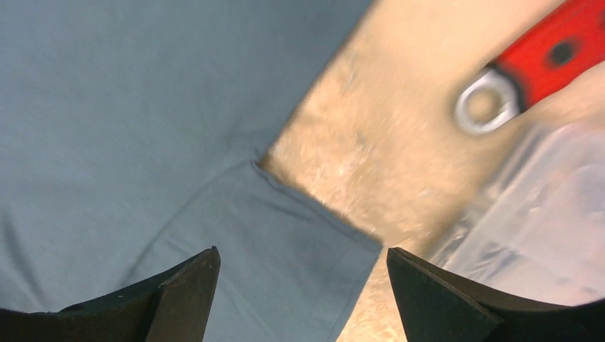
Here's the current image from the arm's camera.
Prompt: How far must the arm move sideways so the gripper is aligned with the red-handled adjustable wrench at 559,49, in millimetres?
Response: Right by 127mm.

Prompt: I need the distance between the fingertips and the garment at 154,88. (Unit: millimetres)
Response: ~127mm.

Prompt: How far must you still advance to be level with the red-handled adjustable wrench at 559,49, in millimetres?
Response: ~67mm.

